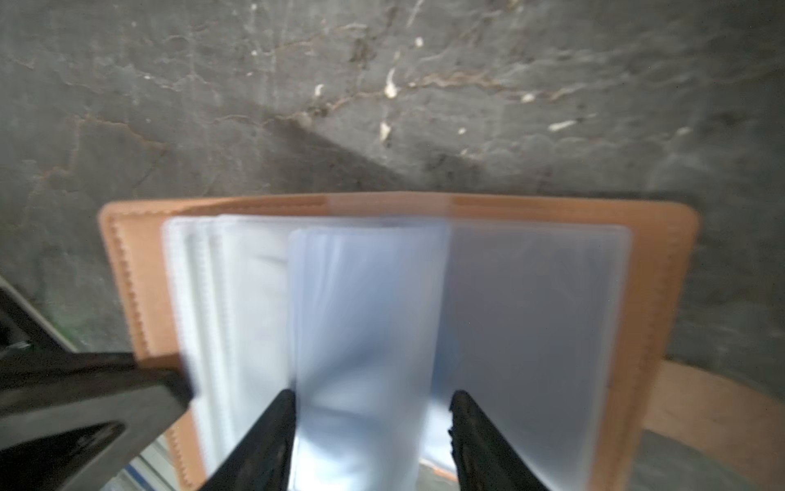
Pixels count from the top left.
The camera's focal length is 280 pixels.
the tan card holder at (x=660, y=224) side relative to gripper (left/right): right
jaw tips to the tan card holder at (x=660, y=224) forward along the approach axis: 0.5 cm
